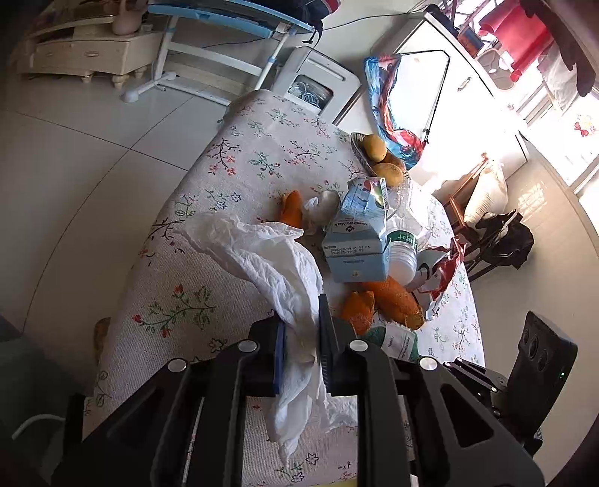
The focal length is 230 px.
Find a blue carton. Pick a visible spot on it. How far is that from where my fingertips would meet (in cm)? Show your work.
Where the fingertips would meet: at (297, 303), depth ≈ 13.1 cm
Blue carton: at (356, 247), depth ≈ 15.8 cm
Forward = object depth − fingertip depth = 15.8 − 13.1 = 2.7 cm
Right of the fingertips ≈ 4.1 cm
Down from the fingertips ≈ -3.2 cm
Distance = √(forward² + right² + down²) = √(2.7² + 4.1² + (-3.2)²) = 5.9 cm
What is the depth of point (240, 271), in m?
0.106
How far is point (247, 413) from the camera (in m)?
0.109
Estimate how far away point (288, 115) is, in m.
0.323
